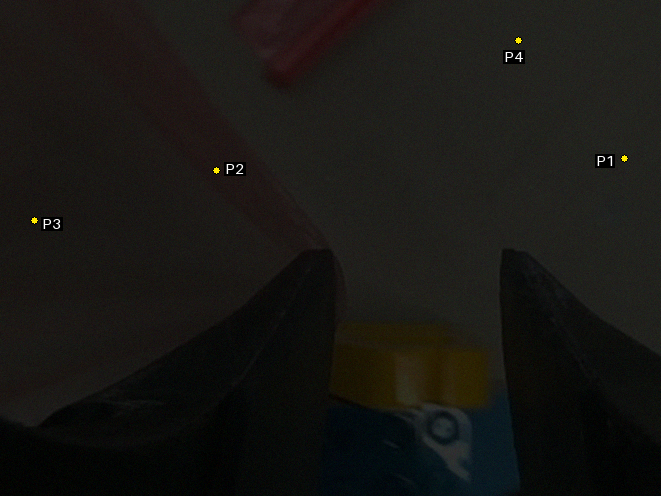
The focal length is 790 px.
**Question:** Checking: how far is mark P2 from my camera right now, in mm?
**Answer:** Around 348 millimeters.

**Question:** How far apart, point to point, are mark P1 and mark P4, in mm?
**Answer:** Around 79 millimeters.

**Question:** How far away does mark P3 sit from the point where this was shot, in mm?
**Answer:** Around 337 millimeters.

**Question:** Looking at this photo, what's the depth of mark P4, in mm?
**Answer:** Around 371 millimeters.

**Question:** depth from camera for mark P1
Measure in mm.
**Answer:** Around 376 millimeters.

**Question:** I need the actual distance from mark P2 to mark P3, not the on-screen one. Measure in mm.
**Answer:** Around 75 millimeters.

